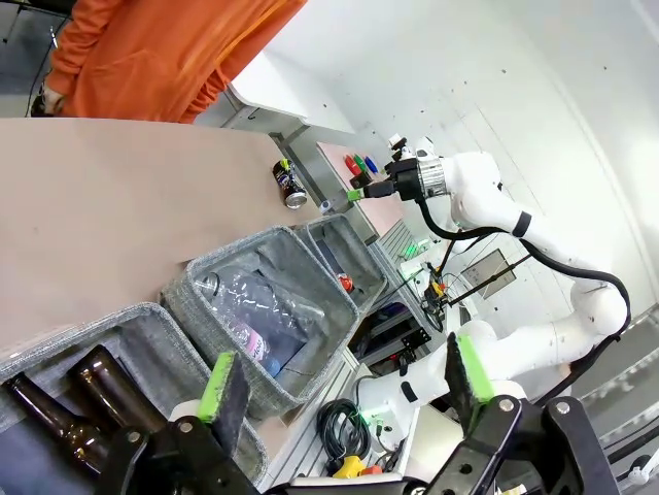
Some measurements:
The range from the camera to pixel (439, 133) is 279.4 cm.
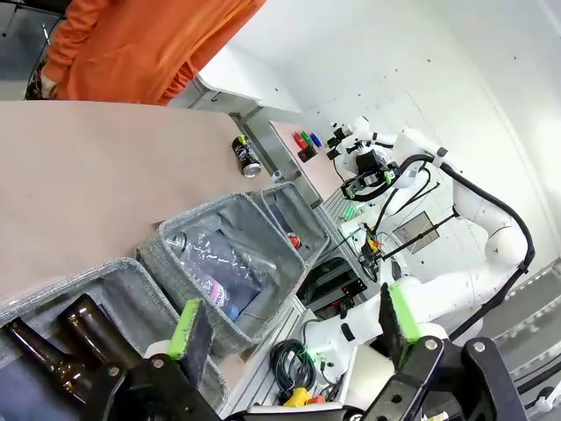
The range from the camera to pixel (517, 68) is 194.3 cm.
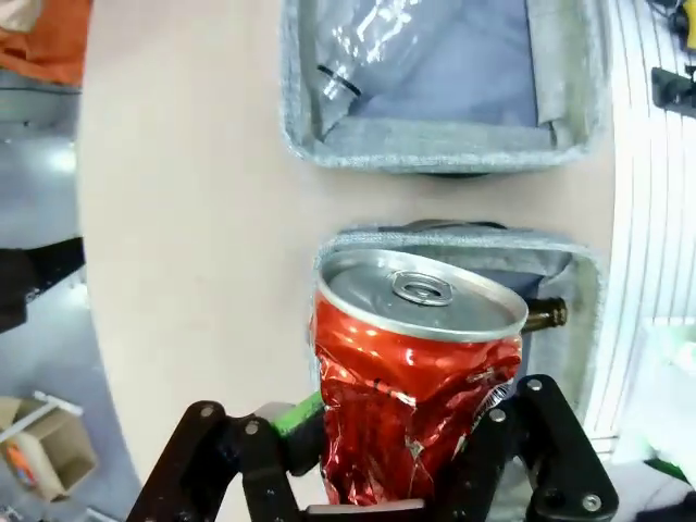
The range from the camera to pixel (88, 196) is 41.8 cm.
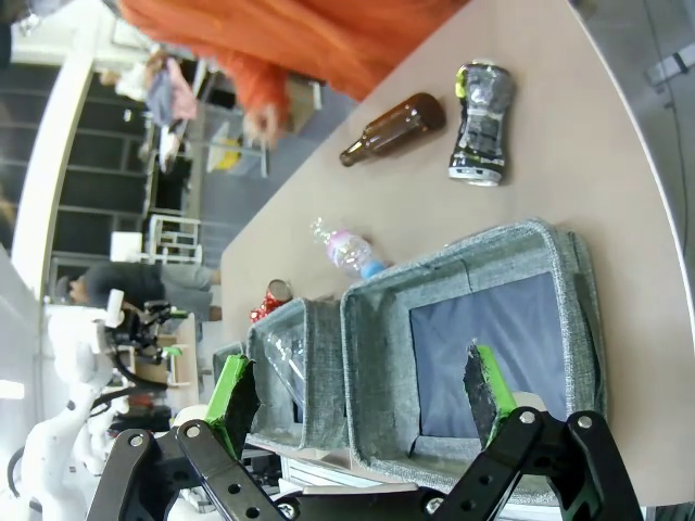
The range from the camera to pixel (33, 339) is 356.2 cm.
